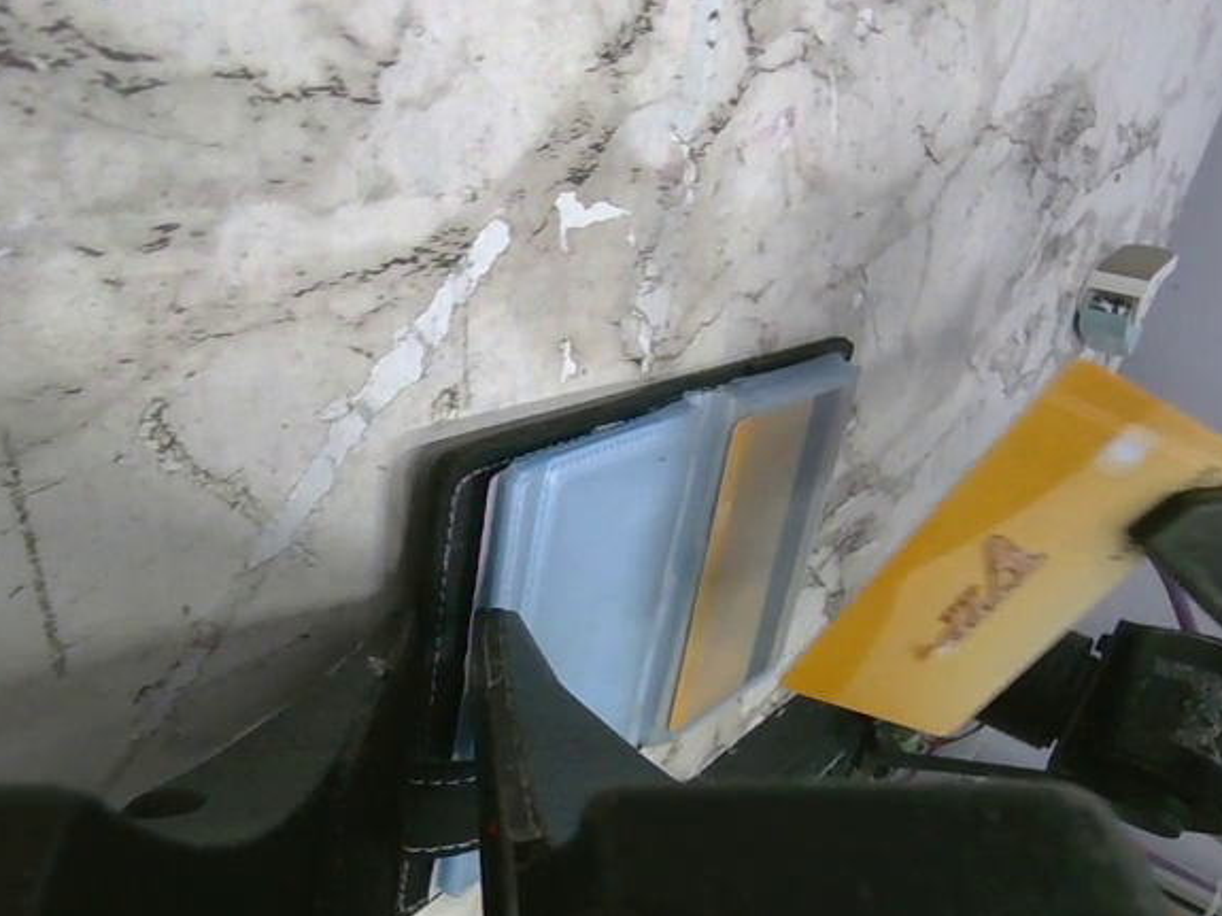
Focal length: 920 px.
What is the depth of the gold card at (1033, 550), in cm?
17.5
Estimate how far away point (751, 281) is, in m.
0.20
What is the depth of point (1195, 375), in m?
0.63
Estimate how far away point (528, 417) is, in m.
0.16
